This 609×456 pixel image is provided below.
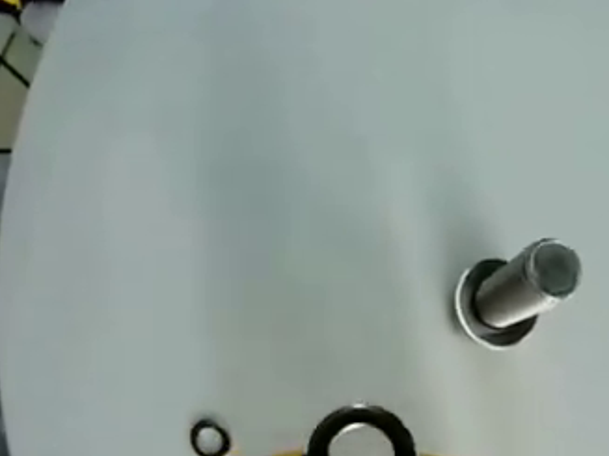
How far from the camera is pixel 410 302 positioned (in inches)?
5.99

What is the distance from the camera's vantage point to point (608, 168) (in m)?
0.162

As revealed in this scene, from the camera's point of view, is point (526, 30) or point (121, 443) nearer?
point (121, 443)

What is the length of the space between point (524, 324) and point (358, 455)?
8.2 cm

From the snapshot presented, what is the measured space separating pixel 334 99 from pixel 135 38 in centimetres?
16.4

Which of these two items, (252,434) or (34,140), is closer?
(252,434)

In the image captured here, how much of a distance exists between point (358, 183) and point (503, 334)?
0.292 ft

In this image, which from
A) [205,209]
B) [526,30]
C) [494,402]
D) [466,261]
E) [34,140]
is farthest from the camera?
[34,140]

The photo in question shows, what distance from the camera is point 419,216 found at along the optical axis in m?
0.165

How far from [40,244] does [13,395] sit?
8.6cm

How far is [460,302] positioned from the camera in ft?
0.446

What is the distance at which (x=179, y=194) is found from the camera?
0.611 ft

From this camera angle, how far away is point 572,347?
0.134 meters

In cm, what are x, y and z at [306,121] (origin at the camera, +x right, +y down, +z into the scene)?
(0.0, -5.3, 19.1)

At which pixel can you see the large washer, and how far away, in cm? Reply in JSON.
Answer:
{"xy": [360, 455], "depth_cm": 13.3}

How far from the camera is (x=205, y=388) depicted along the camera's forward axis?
0.495 ft

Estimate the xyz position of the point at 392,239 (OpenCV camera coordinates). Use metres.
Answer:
(0.036, 0.004, 0.163)

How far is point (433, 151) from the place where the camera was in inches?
6.93
